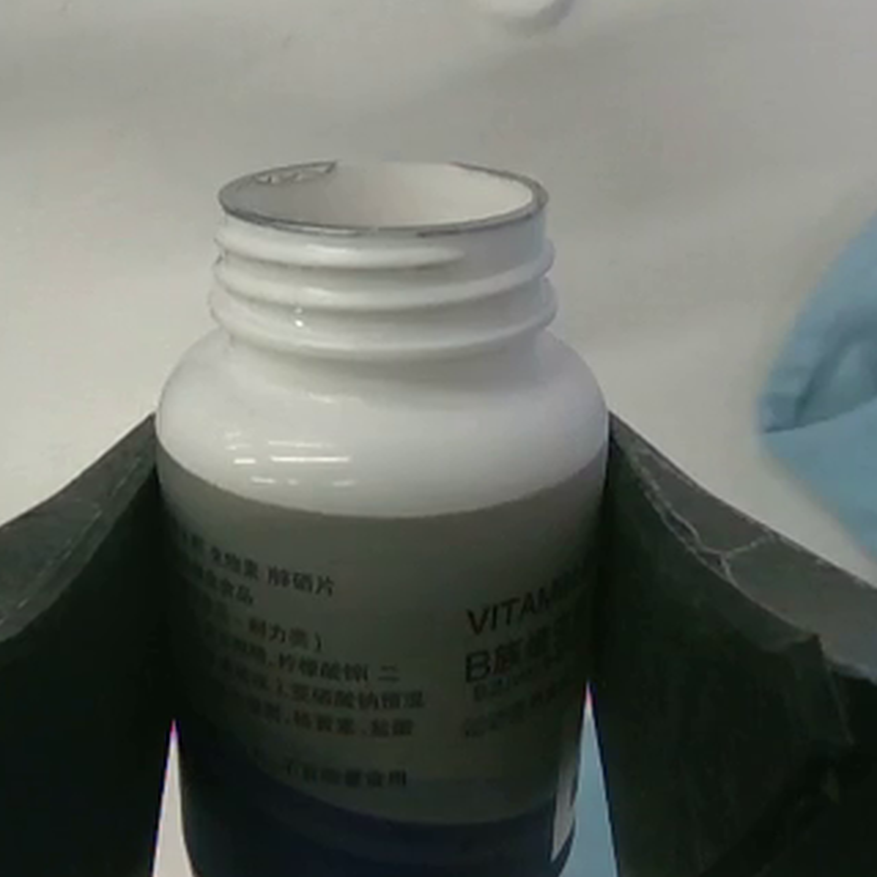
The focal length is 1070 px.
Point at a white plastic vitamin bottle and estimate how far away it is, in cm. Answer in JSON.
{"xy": [379, 332], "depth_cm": 9.8}
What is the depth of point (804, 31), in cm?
43.8
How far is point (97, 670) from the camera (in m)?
0.09
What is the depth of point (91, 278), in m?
0.45
